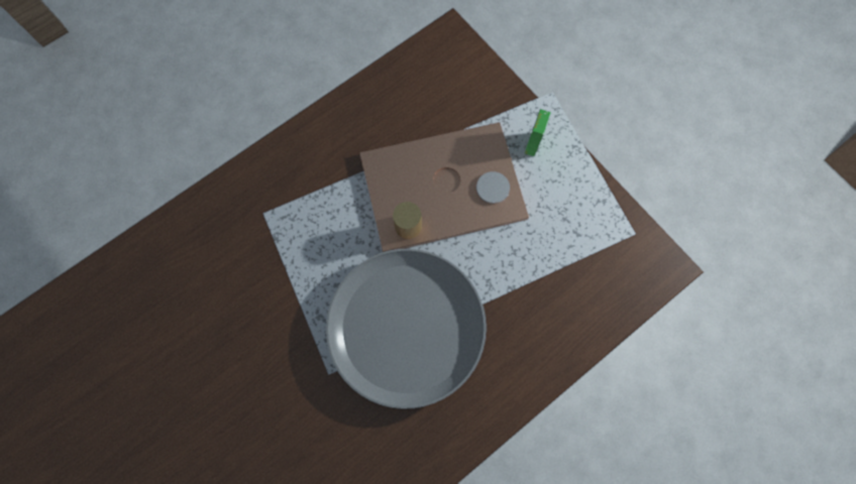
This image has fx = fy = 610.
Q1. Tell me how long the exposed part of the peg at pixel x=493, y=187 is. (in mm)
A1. 7

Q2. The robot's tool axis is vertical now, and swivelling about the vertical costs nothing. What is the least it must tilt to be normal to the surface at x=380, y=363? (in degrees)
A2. 0

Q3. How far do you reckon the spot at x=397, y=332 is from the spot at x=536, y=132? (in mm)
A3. 318

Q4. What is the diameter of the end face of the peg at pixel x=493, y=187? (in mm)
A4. 45

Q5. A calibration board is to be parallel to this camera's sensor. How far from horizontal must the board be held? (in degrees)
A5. 16

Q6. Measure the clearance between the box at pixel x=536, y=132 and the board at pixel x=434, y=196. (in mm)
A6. 22

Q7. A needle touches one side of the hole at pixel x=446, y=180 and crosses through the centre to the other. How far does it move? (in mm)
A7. 38

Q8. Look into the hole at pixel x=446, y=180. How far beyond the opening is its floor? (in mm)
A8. 4

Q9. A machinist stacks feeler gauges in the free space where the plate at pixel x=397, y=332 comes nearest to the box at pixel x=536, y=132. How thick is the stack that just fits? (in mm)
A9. 196

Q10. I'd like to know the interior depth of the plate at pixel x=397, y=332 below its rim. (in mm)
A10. 17

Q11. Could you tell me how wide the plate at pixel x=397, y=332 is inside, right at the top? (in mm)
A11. 198

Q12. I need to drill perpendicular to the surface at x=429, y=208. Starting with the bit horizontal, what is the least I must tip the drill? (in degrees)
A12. 90

